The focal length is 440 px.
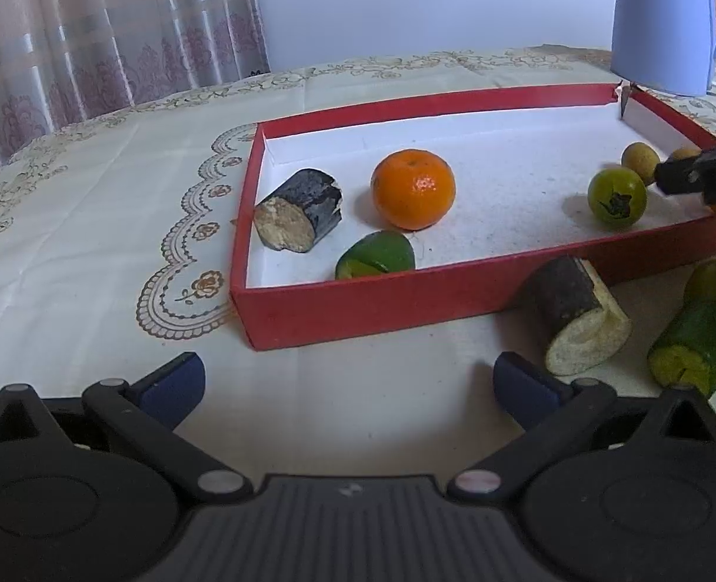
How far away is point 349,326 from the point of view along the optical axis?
17.0cm

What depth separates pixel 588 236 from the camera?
0.207 metres

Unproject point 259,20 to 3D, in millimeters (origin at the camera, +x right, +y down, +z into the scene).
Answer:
(-293, -793, 1092)

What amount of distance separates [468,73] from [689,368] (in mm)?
443

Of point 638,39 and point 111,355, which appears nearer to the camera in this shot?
point 111,355

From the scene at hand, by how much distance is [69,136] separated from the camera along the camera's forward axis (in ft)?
1.590

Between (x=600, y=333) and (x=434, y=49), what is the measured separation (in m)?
1.117

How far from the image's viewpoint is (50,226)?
28.8cm

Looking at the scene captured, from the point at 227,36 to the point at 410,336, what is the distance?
3.971 ft

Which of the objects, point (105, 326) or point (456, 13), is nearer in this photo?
point (105, 326)

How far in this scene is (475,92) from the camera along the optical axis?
0.969 ft

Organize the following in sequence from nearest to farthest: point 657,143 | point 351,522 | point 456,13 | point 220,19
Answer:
point 351,522 → point 657,143 → point 456,13 → point 220,19

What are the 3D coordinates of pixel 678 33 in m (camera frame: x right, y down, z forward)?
(0.393, -0.298, 0.354)

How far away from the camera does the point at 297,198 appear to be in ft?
0.661

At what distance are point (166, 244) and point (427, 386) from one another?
17.9 cm

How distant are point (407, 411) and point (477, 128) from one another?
0.784ft

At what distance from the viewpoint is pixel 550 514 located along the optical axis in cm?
5.2

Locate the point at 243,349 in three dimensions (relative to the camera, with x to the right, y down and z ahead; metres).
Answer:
(-0.048, 0.025, 0.179)

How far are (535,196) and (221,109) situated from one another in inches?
14.40

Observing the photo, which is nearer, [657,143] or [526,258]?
[526,258]

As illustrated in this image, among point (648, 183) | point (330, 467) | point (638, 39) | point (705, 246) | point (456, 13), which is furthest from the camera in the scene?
point (456, 13)

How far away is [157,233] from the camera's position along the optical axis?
0.851ft

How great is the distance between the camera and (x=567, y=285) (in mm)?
145
